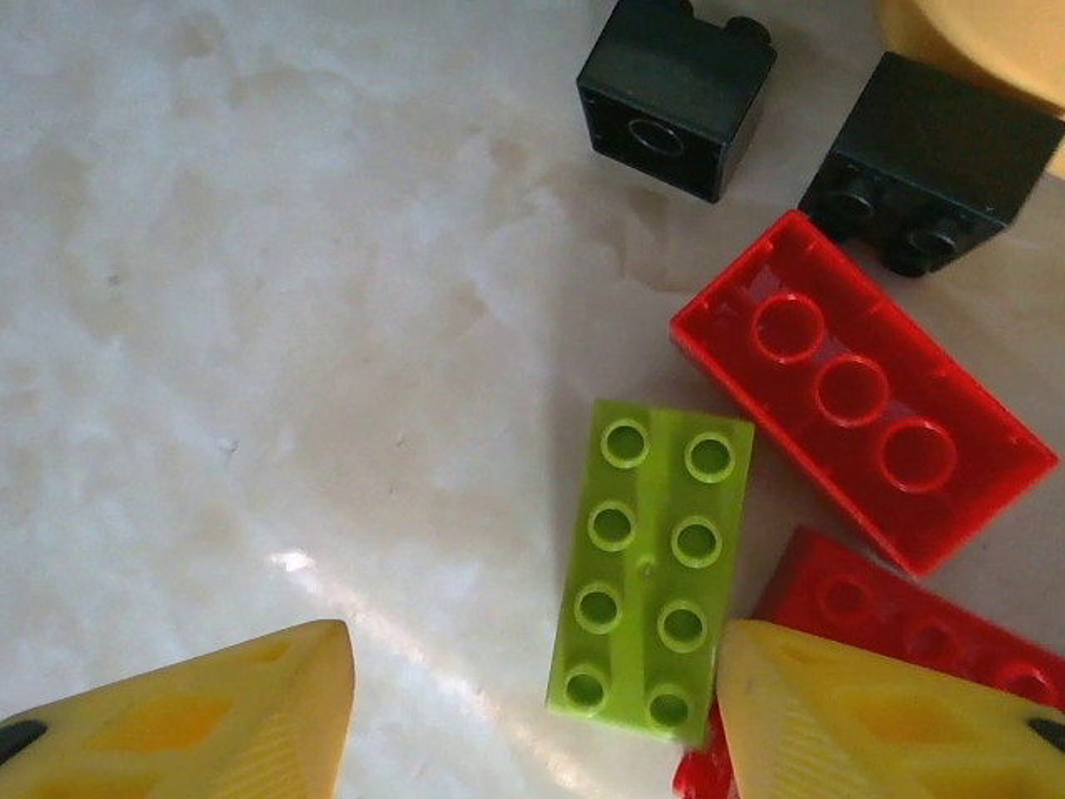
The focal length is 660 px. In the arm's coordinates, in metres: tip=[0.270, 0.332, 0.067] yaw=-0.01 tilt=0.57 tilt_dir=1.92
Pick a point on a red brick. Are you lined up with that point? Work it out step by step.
Red brick: pixel (857, 400)
Going straight down, the gripper lands at: (575, 601)
Error right in the image ≈ 0.053 m
Error up in the image ≈ 0.038 m
Image right, in the arm's axes = (cos(yaw), sin(yaw)) = (cos(-0.01), sin(-0.01)) = (1.000, -0.010)
Image up, in the arm's axes = (-sin(yaw), cos(yaw)) = (0.010, 1.000)
Move = error right * image right + error up * image up = 0.053 * (1.000, -0.010) + 0.038 * (0.010, 1.000) = (0.053, 0.037) m
Target = tip + move = (0.270, 0.332) + (0.053, 0.037) = (0.323, 0.369) m
Length of the move = sqrt(0.053^2 + 0.037^2) = 0.065 m
Lined up (within 0.02 m)? 0.065 >= 0.02, so no
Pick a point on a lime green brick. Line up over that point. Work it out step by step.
Lime green brick: pixel (649, 575)
Going straight down, the gripper lands at: (575, 601)
Error right in the image ≈ 0.015 m
Error up in the image ≈ 0.005 m
Image right, in the arm's axes = (cos(yaw), sin(yaw)) = (cos(-0.01), sin(-0.01)) = (1.000, -0.010)
Image up, in the arm's axes = (-sin(yaw), cos(yaw)) = (0.010, 1.000)
Move = error right * image right + error up * image up = 0.015 * (1.000, -0.010) + 0.005 * (0.010, 1.000) = (0.015, 0.005) m
Target = tip + move = (0.270, 0.332) + (0.015, 0.005) = (0.285, 0.337) m
Length of the move = sqrt(0.015^2 + 0.005^2) = 0.016 m
Lined up before the move (within 0.02 m)? 0.016 < 0.02, so yes
